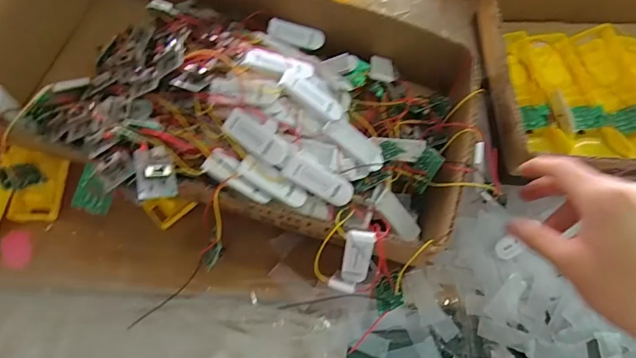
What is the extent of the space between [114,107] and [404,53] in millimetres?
277

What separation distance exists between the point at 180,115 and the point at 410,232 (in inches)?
8.49

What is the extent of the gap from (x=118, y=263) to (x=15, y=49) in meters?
0.222

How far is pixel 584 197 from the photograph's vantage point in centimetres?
25.6

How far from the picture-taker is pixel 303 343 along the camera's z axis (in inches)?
13.81

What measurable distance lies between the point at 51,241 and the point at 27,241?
0.022m

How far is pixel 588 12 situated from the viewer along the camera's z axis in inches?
18.24

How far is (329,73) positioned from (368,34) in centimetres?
7.1

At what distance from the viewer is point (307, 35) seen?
17.08 inches

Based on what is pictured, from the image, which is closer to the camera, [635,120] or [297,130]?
[297,130]

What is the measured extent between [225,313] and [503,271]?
0.254 m

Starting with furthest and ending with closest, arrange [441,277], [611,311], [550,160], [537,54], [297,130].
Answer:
[537,54] > [441,277] > [297,130] > [550,160] > [611,311]

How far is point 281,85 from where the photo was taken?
1.095 ft

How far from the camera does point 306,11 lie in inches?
16.83

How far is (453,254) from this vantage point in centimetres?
38.5

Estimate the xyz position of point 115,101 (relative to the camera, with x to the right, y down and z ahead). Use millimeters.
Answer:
(-165, -63, 337)

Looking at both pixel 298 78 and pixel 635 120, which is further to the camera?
pixel 635 120

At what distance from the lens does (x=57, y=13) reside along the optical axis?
1.396 feet

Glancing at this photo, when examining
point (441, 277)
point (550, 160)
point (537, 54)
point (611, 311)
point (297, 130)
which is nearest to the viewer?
point (611, 311)

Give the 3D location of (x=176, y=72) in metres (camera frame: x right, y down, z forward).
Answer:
(-0.118, -0.089, 0.345)

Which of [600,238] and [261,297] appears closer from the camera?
[600,238]

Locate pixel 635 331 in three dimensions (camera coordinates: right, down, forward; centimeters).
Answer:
(18.0, 8.6, 23.5)

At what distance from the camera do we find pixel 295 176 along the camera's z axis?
0.320 m
